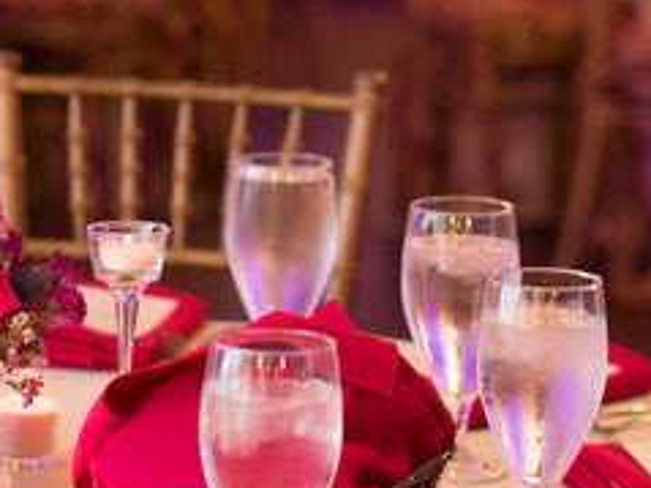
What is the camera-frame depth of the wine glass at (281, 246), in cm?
226.6
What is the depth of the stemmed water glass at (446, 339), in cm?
215.0
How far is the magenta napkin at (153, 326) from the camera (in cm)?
259.8
